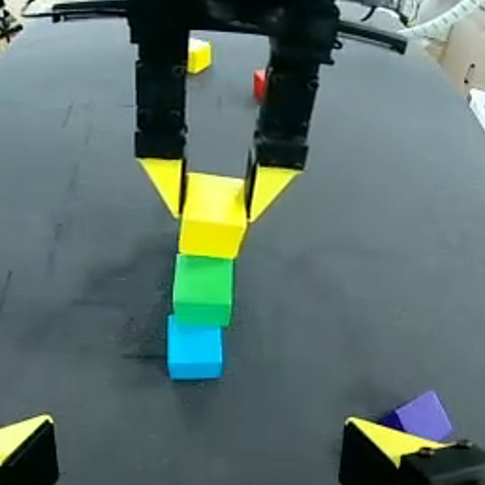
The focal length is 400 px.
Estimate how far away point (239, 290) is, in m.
0.271
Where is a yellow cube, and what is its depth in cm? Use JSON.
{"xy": [213, 209], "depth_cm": 18.7}
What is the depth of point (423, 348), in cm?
24.2
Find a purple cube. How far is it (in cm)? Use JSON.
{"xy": [423, 420], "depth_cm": 18.9}
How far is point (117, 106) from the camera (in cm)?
39.1
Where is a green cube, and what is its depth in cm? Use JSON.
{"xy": [202, 279], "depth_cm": 20.7}
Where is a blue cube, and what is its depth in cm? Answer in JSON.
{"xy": [192, 344], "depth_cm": 21.8}
